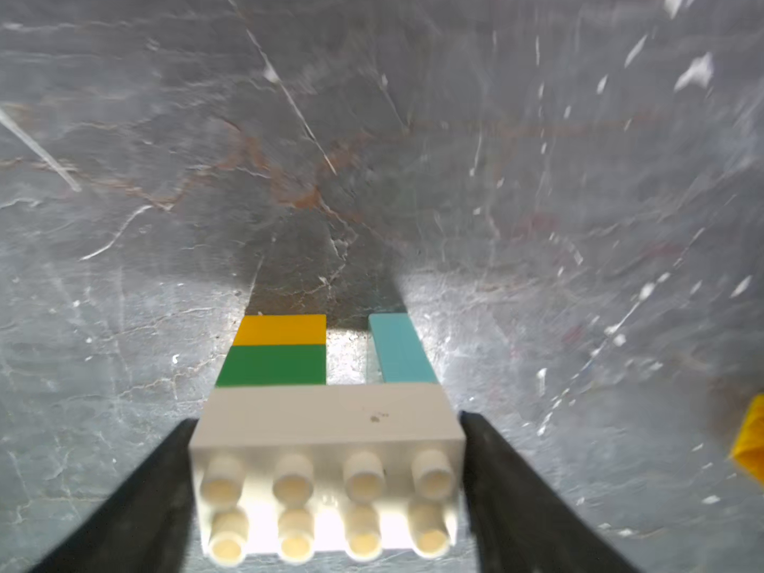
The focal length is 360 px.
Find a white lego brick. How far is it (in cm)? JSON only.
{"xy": [382, 433], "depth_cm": 8.2}
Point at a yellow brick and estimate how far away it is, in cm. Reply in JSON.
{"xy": [264, 329], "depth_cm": 12.7}
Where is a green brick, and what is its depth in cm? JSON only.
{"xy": [253, 365], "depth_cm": 11.1}
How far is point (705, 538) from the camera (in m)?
0.171
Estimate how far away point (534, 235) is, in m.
0.130
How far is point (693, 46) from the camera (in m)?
0.114
